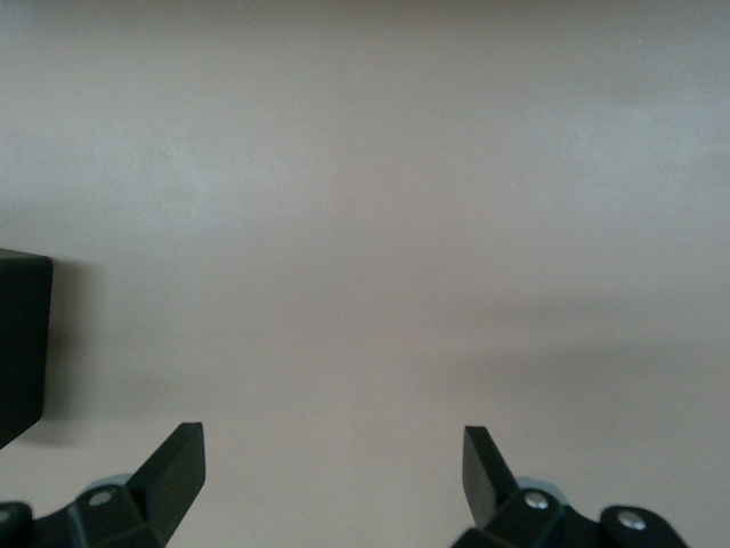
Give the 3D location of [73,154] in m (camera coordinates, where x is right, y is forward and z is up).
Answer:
(-0.369, 0.548, 0.152)

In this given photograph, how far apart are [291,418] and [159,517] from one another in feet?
1.560

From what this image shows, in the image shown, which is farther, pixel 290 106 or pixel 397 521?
pixel 397 521

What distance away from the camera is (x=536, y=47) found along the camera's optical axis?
0.523 m

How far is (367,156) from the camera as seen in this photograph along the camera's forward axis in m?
0.540

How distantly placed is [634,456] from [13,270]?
31.08 inches

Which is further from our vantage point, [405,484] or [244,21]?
[405,484]

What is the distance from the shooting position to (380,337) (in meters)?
0.564

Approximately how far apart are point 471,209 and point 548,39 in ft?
0.720

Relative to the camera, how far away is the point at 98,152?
0.547 m

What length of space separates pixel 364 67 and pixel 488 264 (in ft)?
0.929

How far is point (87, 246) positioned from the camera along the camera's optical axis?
55.9cm

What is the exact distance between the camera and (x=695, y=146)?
0.529 meters

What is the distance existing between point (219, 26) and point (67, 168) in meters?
0.259

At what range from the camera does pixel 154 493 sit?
0.116 m

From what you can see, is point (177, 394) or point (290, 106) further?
point (177, 394)

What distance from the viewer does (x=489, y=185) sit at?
0.540m

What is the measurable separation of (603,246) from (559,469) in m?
0.295

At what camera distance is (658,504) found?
0.574 m

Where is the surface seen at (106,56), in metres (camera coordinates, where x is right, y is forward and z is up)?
(-0.320, 0.535, 0.269)

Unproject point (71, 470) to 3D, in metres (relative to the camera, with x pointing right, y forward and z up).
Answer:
(-0.399, 0.587, -0.262)
